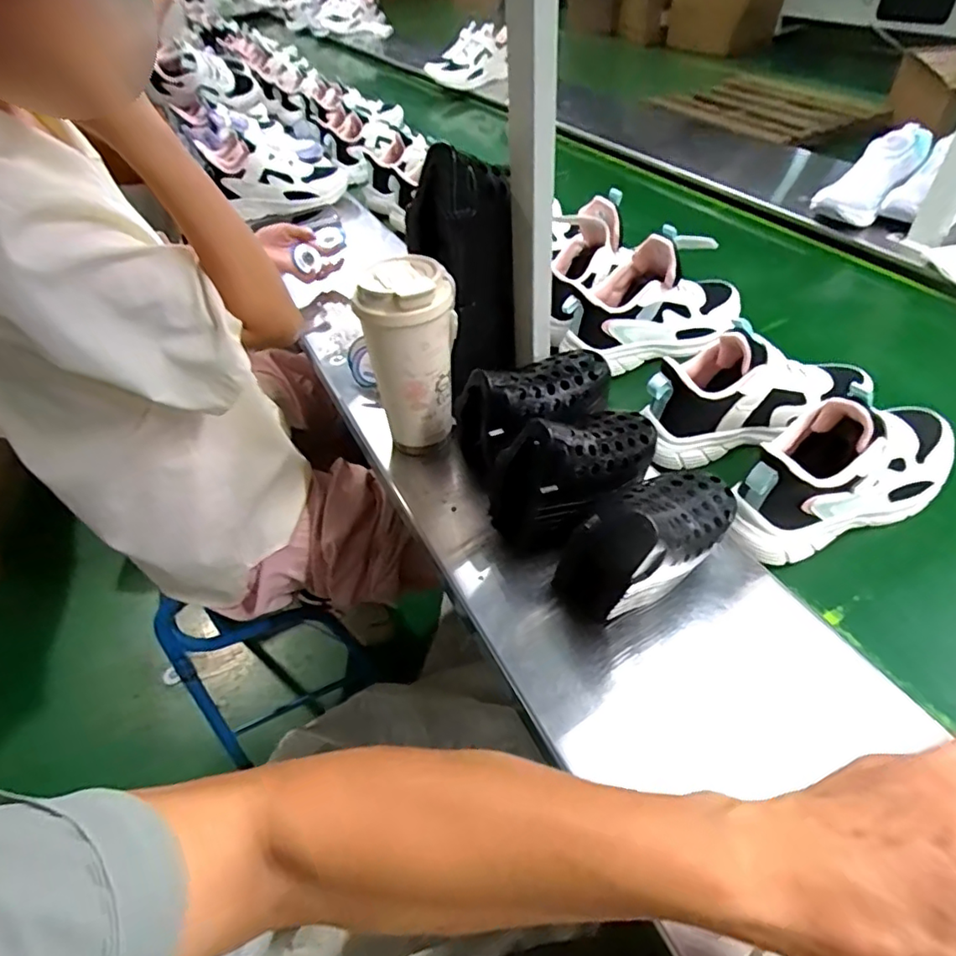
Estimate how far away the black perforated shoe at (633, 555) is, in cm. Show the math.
Opposite edges: (571, 607), (719, 477)
True span across the line of sight ≈ 15.0 cm
Apparent span = √((719 − 571)² + (607 − 477)²) = 197 px
Focal length ≈ 580 px
Depth = focal length × true span / apparent span = 580 × 15.0 / 197 = 44.2 cm
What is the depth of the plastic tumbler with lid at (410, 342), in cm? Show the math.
Opposite edges: (390, 258), (445, 439)
True span across the line of sight ≈ 18.4 cm
Apparent span = √((445 − 390)² + (439 − 258)²) = 189 px
Depth = focal length × true span / apparent span = 580 × 18.4 / 189 = 56.5 cm
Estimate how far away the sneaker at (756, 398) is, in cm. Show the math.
Opposite edges: (653, 461), (870, 375)
True span across the line of sight ≈ 24.0 cm
Apparent span = √((870 − 653)² + (461 − 375)²) = 233 px
Depth = focal length × true span / apparent span = 580 × 24.0 / 233 = 59.7 cm
